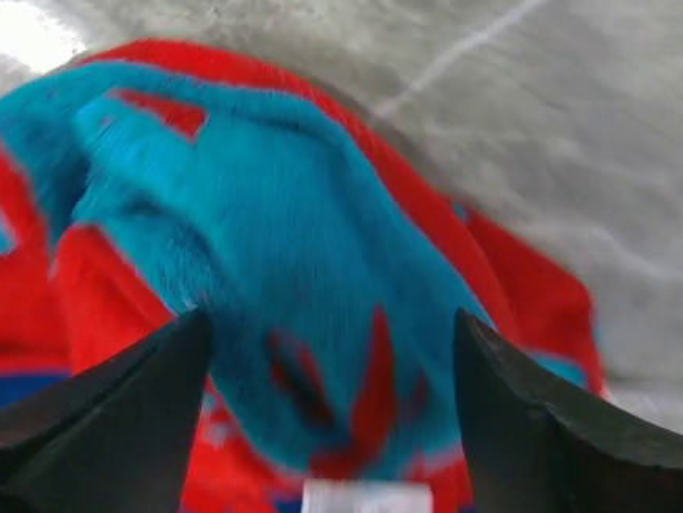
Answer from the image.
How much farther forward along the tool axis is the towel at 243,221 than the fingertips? 0.8 in
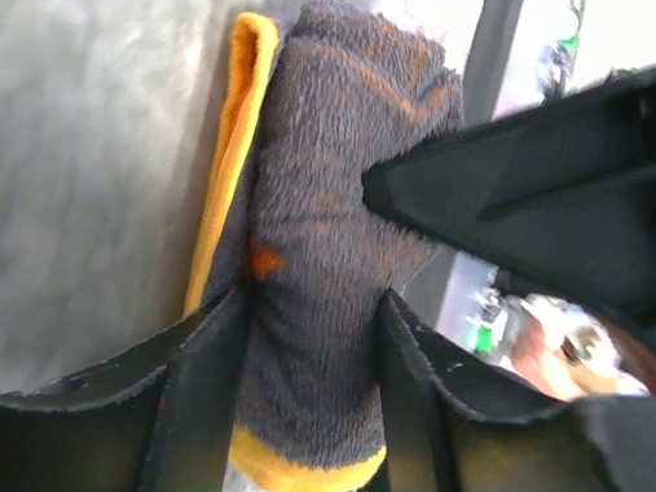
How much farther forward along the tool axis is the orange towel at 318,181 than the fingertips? 0.4 in
